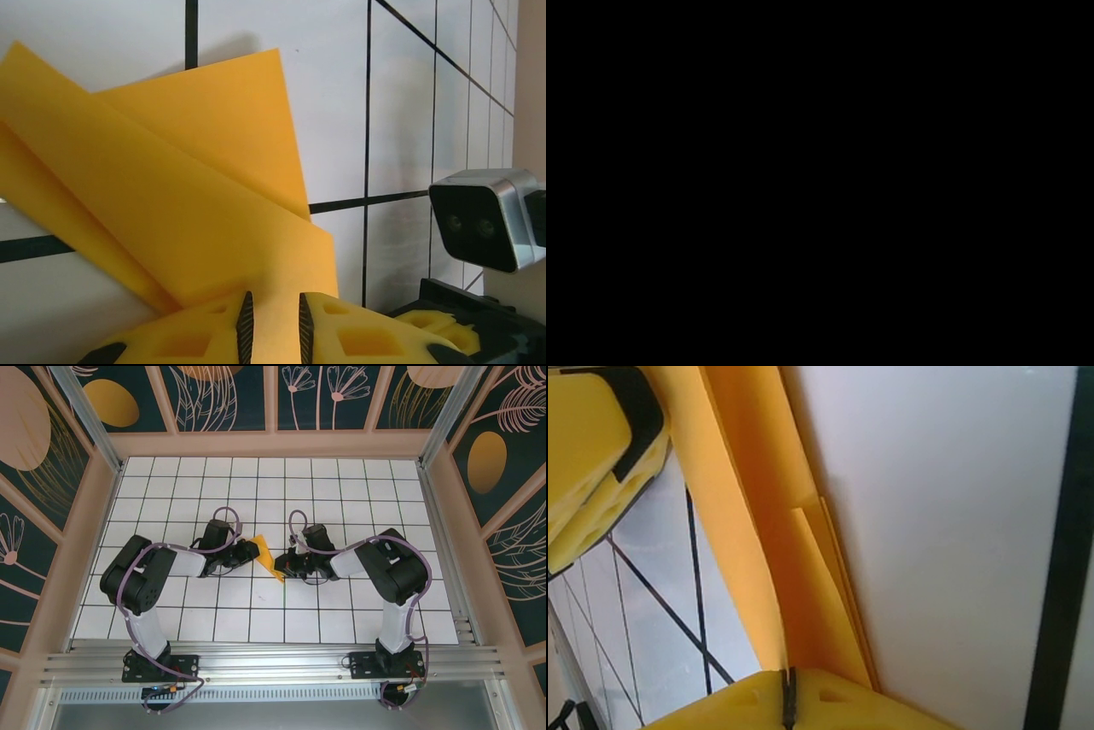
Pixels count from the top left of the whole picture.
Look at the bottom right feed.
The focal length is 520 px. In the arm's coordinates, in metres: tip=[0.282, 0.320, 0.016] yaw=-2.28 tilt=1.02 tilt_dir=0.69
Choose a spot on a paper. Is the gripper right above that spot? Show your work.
Paper: pixel (715, 424)
Spot straight below the gripper: (826, 684)
Offset right in the image ≈ -0.017 m
Offset up in the image ≈ 0.047 m
Image right, in the arm's axes = (cos(yaw), sin(yaw)) = (cos(-2.28), sin(-2.28)) = (-0.651, -0.759)
Image up, in the arm's axes = (-sin(yaw), cos(yaw)) = (0.759, -0.651)
Move = offset right × image right + offset up × image up = -0.017 × (-0.651, -0.759) + 0.047 × (0.759, -0.651) = (0.047, -0.018) m
Target = tip + move = (0.282, 0.320) + (0.047, -0.018) = (0.329, 0.302) m
Length of the move = √(0.047² + (-0.018)²) = 0.050 m
Lined up (within 0.02 m)? 0.050 ≥ 0.02, so no
